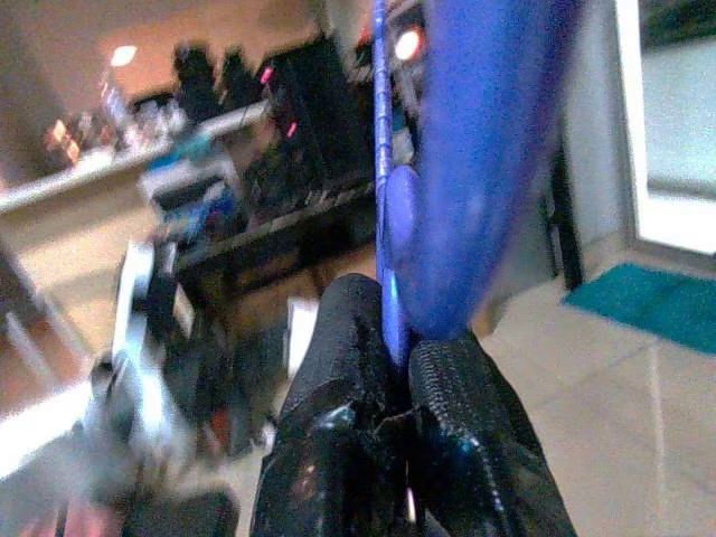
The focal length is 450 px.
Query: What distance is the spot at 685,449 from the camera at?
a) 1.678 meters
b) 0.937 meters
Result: b)
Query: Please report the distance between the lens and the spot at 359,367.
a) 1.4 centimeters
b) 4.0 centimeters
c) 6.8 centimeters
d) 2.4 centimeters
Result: c)
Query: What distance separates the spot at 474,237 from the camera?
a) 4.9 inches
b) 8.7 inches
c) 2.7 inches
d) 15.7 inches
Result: c)
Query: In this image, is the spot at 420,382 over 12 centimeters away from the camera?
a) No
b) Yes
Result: a)
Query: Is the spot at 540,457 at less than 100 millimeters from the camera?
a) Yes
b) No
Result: a)
